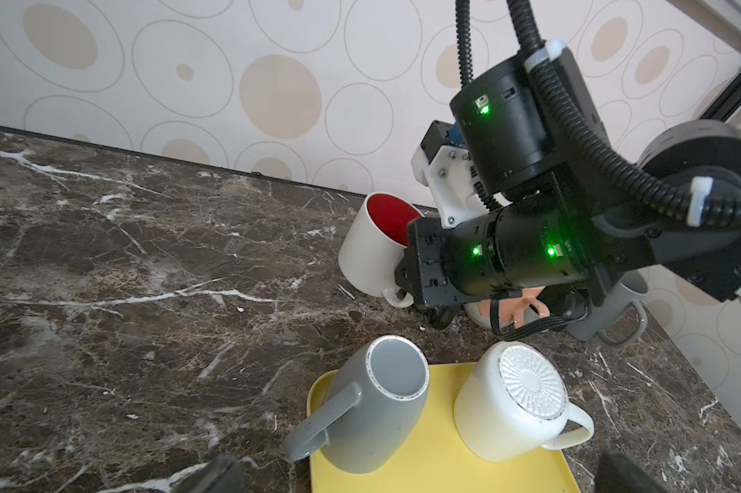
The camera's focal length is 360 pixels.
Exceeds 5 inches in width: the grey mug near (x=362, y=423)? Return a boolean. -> False
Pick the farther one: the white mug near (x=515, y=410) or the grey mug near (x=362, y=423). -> The white mug
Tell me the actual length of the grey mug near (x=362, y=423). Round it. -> 5 inches
